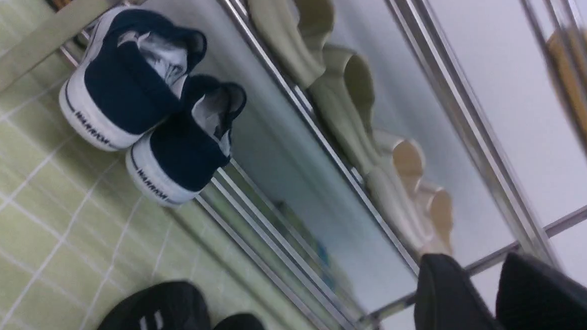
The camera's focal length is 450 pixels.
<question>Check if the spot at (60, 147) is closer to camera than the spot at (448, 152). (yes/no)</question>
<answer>Yes.</answer>
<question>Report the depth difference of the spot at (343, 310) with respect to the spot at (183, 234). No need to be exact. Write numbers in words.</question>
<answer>Ten inches.</answer>
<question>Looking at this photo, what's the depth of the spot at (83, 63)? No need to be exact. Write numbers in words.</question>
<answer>Fourteen inches.</answer>
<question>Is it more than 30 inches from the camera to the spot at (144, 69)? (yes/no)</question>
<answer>No.</answer>
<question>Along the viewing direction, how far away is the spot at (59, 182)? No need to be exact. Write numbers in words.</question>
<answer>Sixteen inches.</answer>
